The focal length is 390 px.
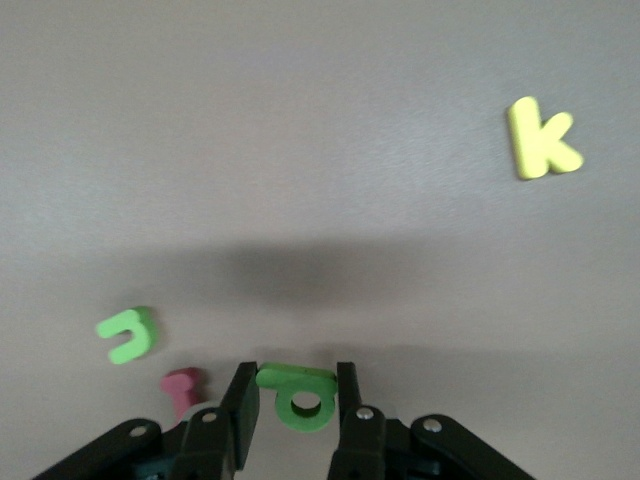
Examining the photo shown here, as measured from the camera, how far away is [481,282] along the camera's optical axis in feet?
0.56

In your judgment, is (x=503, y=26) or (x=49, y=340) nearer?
(x=503, y=26)

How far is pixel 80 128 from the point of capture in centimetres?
19.1

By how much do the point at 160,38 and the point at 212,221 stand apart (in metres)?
0.09

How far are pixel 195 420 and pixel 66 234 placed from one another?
0.14 meters

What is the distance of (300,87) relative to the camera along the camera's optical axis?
6.92 inches

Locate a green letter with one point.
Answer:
(297, 393)

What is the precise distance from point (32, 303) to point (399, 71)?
8.58 inches

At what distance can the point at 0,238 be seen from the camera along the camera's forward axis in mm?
202

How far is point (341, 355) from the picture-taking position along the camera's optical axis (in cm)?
18.2

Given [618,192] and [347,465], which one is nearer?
[347,465]

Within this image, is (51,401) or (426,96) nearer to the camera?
(426,96)

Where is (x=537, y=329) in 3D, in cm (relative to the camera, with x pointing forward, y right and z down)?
(17.0, 9.5, 3.9)

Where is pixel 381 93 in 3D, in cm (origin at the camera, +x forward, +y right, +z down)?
(17.1, 2.6, -6.6)

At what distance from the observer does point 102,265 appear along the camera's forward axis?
19.5 cm

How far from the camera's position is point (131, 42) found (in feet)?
0.61

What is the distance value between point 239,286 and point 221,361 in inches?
1.54

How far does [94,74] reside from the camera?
0.19 meters
